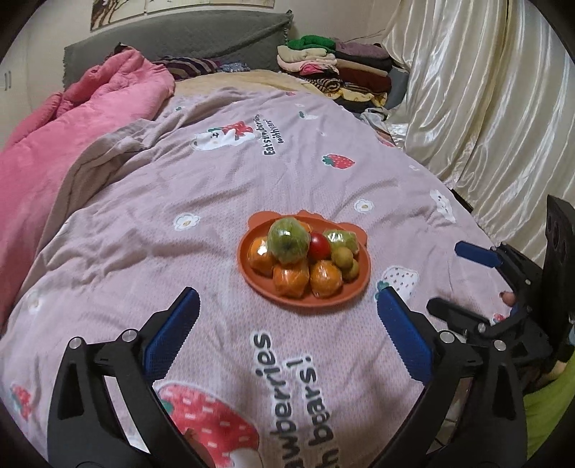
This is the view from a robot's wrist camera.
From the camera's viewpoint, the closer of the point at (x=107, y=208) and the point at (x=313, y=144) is the point at (x=107, y=208).
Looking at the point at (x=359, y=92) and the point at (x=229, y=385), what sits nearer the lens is the point at (x=229, y=385).
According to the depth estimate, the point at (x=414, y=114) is 117.4 cm from the camera.
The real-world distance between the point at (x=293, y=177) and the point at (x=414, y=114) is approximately 136.0 cm.
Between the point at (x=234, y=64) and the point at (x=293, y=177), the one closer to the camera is the point at (x=293, y=177).
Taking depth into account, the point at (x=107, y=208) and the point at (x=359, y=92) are 180.6 cm apart.
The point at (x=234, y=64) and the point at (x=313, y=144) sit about 155.5 cm from each other.
